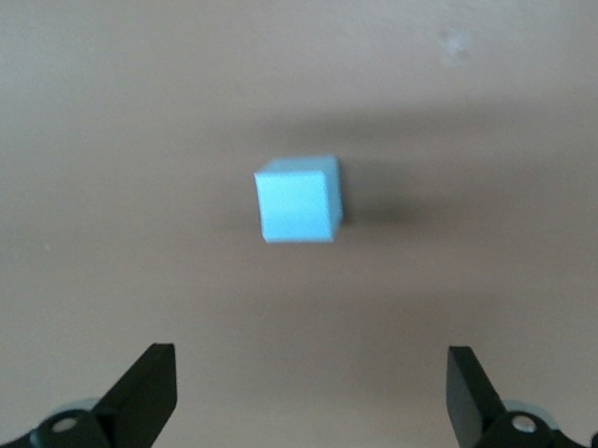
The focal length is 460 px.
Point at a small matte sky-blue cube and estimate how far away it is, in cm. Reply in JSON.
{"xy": [297, 188], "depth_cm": 39.2}
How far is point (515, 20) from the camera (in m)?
0.382
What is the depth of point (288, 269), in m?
0.476
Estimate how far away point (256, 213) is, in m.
0.464
